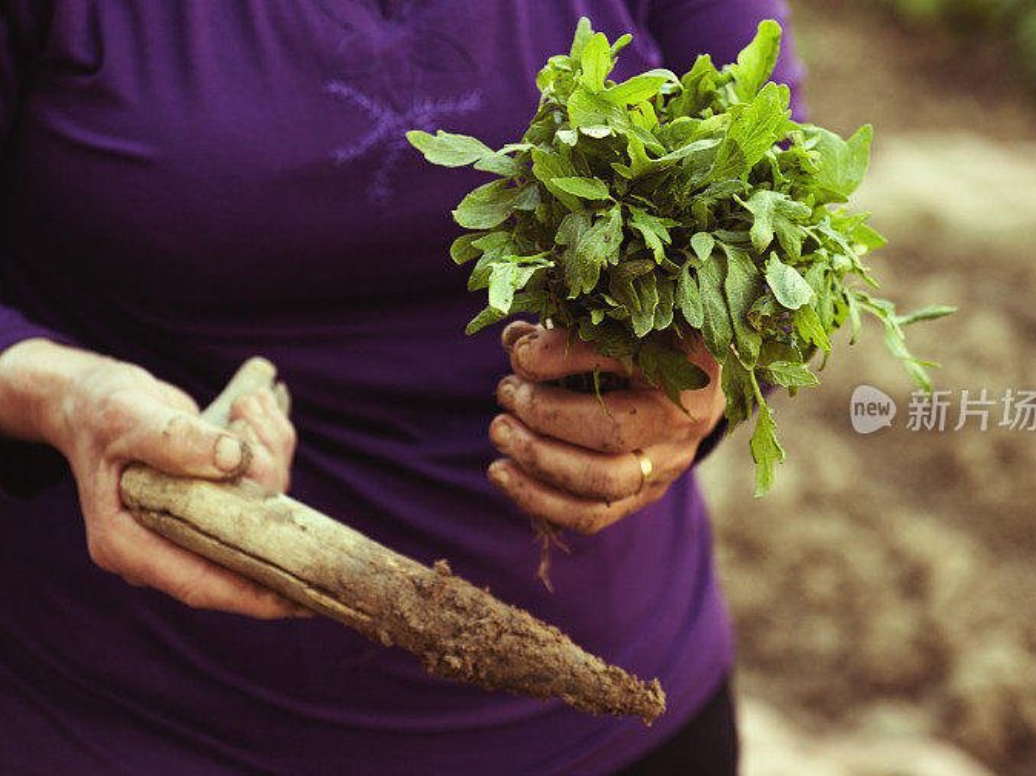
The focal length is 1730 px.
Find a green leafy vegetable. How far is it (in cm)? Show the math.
Location: (675, 226)
Edges: (412, 134), (929, 364)
Apparent size = √((929 − 412)² + (364 − 134)²) = 566 px
Real size ≈ 25.0 cm
Distance = focal length × real size ÷ apparent size = 1730 × 25.0 ÷ 566 = 76.4 cm
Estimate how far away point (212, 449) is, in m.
0.799
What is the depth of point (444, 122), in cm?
85.1
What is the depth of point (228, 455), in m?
0.803
